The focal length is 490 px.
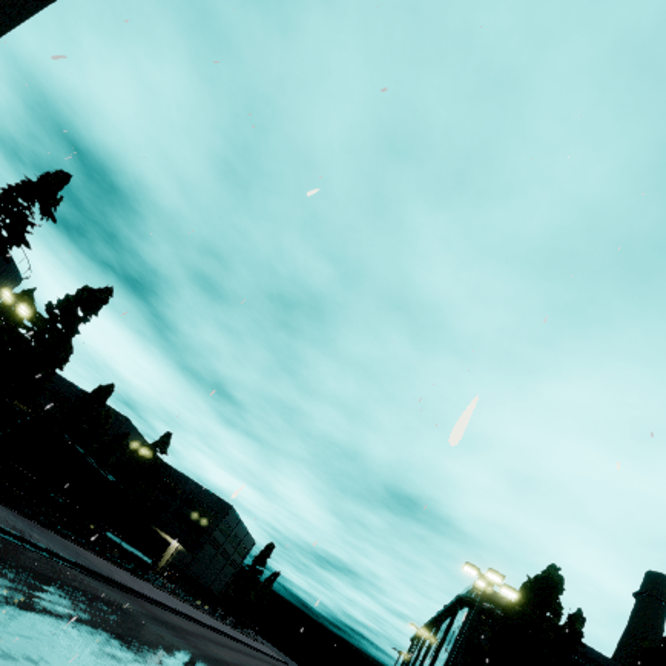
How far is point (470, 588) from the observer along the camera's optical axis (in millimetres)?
40945

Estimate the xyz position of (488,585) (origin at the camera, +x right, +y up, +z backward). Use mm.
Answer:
(6799, -11192, -20587)

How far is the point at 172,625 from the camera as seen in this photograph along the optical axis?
95.4 feet

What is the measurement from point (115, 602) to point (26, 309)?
64.2ft

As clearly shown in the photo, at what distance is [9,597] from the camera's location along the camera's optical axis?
38.5 ft

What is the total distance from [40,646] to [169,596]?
42.8 meters

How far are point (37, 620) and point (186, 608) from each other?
4130 centimetres

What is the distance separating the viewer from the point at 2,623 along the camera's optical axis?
9645 mm

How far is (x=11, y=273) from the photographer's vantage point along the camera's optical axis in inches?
1560

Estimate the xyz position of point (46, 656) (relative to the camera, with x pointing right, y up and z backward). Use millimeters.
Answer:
(-6257, -7081, -9619)

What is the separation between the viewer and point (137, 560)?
1679 inches

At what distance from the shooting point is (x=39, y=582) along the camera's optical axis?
1551cm

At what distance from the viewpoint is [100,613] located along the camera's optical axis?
17608mm

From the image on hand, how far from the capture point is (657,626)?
44.2 meters

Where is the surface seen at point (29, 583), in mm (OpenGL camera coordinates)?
(-9786, -8142, -14475)

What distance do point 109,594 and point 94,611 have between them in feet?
24.4
